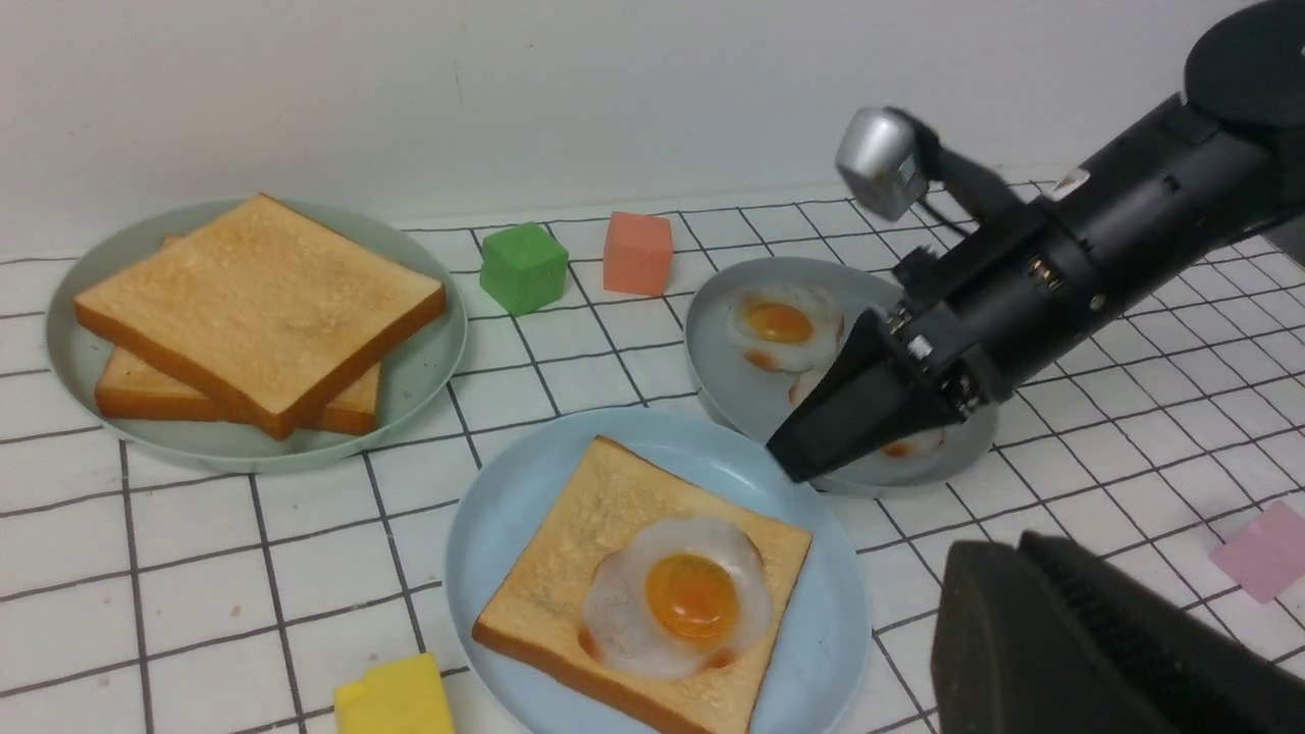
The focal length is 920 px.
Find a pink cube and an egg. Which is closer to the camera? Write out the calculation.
Pink cube: at (636, 251), depth ≈ 56.5 cm
Egg: at (677, 610), depth ≈ 38.6 cm
Compare the depths: 38.6 < 56.5
Closer: egg
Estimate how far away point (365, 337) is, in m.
0.46
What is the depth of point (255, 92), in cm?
48.5
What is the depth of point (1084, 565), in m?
0.10
